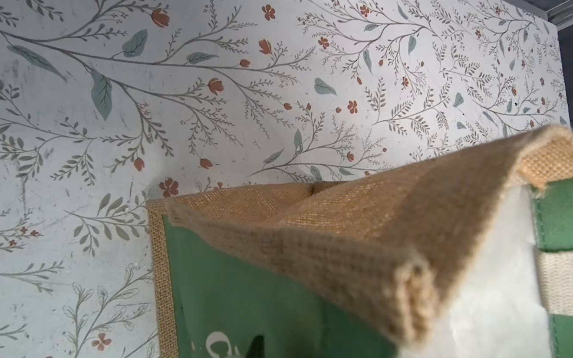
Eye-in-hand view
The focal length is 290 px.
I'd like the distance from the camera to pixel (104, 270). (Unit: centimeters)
23.7

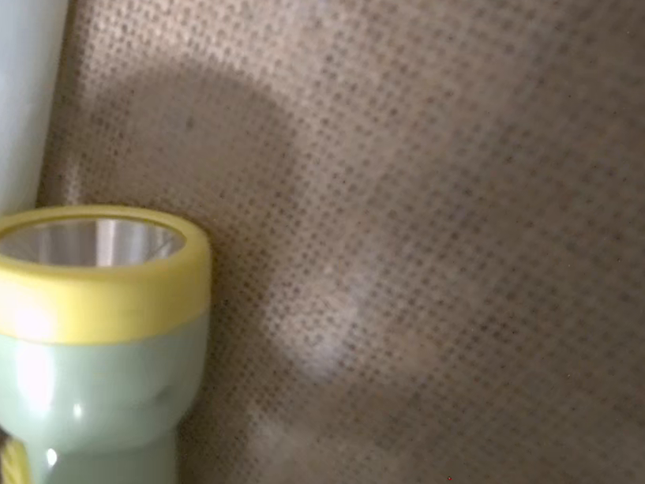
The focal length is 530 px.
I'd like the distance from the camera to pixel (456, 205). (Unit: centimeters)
9.4

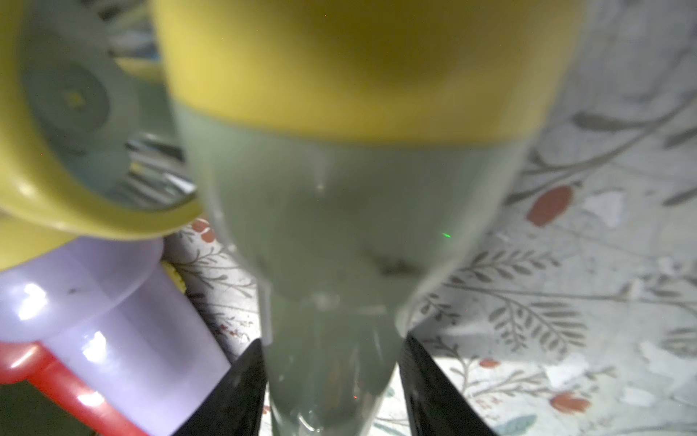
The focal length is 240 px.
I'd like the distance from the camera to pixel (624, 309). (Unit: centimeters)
6.7

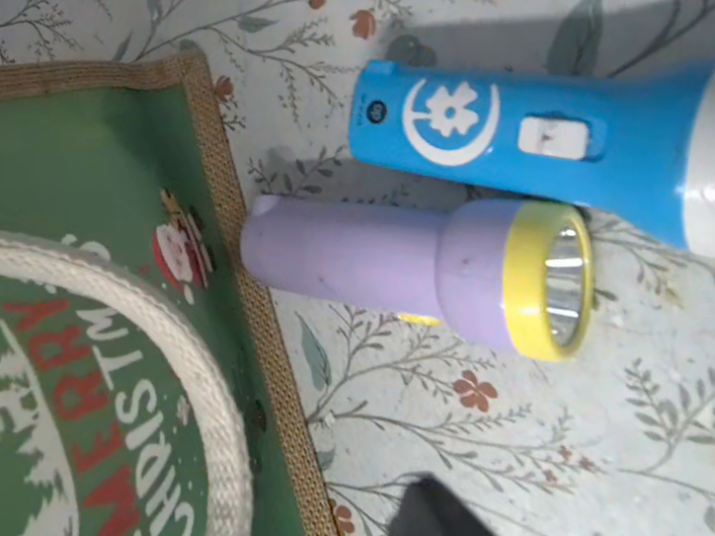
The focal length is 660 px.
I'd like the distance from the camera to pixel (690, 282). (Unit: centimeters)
24.1

